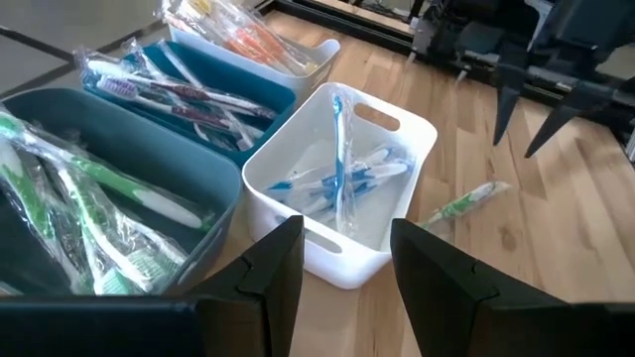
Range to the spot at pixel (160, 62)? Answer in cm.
About 36.9cm
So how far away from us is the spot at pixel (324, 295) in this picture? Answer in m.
About 0.281m
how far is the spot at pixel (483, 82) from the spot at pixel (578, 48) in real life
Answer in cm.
About 38.9cm
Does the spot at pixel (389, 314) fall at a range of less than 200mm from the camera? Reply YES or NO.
NO
